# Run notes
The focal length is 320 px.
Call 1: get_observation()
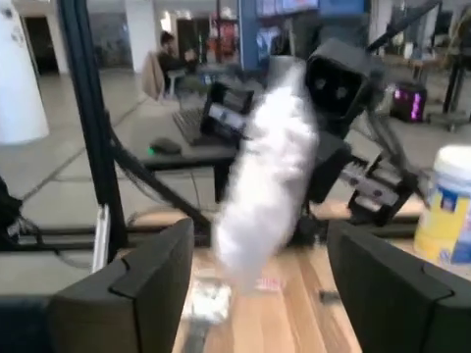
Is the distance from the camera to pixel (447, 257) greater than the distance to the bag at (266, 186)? yep
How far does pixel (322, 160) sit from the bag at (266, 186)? about 113mm
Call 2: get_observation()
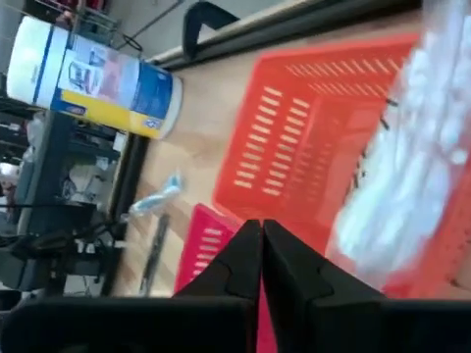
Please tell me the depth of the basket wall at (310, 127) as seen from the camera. about 239mm
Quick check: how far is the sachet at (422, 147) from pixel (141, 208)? about 461mm
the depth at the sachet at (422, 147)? about 93mm
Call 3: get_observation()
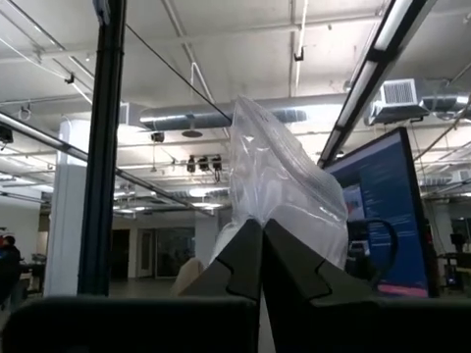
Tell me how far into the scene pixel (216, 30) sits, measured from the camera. about 2898mm
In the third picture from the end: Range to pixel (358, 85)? about 248mm
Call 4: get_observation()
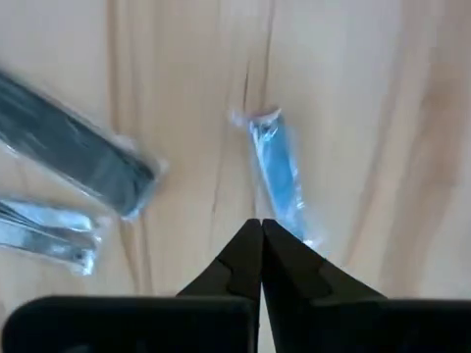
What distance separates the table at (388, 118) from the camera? about 159mm
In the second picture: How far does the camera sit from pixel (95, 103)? about 415mm
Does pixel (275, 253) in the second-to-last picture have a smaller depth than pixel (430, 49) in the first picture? yep
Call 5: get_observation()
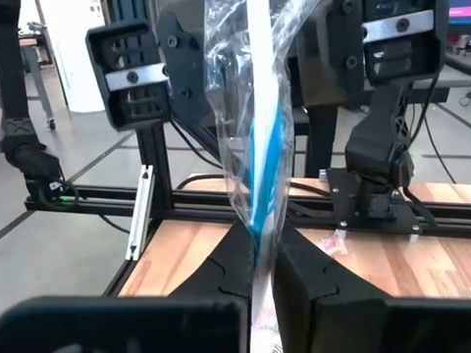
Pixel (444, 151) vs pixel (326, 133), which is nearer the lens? pixel (326, 133)
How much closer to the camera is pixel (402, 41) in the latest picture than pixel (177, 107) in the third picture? 3538mm
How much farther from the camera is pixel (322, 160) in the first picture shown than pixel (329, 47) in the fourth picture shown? 94mm
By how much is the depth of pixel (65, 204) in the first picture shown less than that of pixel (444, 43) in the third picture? 468mm
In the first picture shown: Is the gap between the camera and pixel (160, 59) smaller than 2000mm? nope
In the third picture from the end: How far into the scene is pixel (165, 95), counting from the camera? about 3779mm
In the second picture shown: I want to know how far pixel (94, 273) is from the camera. about 557mm
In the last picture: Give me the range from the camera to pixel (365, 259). about 465mm
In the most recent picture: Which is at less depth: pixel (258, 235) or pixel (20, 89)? pixel (258, 235)
